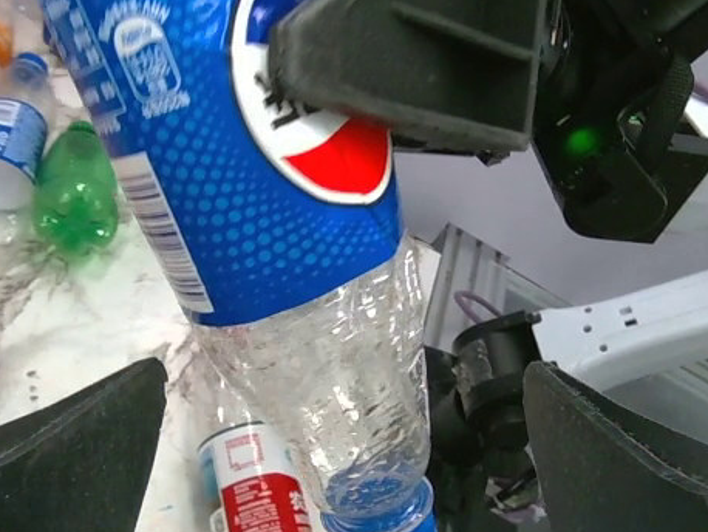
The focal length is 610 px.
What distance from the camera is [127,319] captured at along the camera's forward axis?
1.593ft

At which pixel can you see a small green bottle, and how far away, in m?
(74, 200), 0.457 m

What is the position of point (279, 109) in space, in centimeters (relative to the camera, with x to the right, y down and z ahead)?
(-1.4, -2.9, 11.4)

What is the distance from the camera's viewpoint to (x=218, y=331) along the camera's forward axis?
0.410 feet

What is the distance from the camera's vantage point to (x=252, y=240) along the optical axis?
0.12 m

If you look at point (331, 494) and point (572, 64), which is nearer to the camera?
point (331, 494)

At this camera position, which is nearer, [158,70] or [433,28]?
[158,70]

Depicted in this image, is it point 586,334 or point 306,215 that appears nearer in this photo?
point 306,215

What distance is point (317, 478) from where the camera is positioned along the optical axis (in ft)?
0.49

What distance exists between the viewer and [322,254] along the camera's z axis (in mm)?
122

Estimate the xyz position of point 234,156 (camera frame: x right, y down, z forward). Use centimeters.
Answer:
(-2.2, -2.0, 11.1)

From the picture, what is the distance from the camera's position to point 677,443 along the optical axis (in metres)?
0.09

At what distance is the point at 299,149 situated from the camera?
0.12m

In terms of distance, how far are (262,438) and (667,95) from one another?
30.2cm

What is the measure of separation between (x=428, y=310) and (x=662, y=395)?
13.35 inches

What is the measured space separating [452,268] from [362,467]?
58.5 centimetres

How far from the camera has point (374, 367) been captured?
0.14 metres

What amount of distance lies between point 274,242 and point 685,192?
0.802ft
